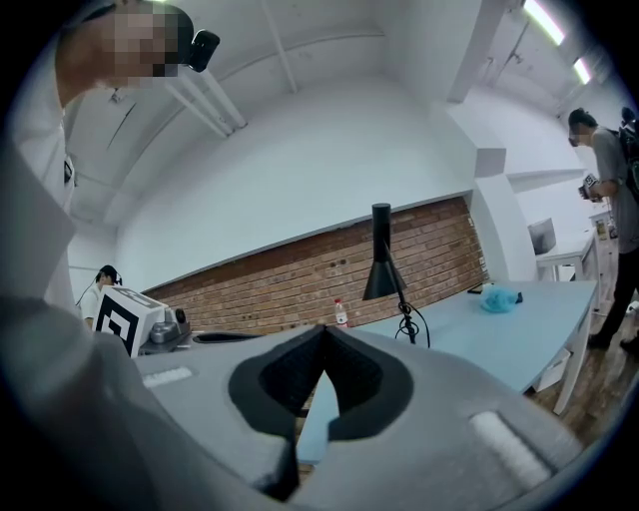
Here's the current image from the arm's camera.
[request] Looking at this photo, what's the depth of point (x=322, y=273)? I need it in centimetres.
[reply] Maybe 101.3 centimeters.
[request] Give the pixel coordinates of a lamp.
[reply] (x=386, y=270)
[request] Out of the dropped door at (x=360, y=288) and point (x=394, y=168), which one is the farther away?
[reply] I can't find the dropped door in this picture.
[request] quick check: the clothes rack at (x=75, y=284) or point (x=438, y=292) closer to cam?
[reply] This photo doesn't show any clothes rack.
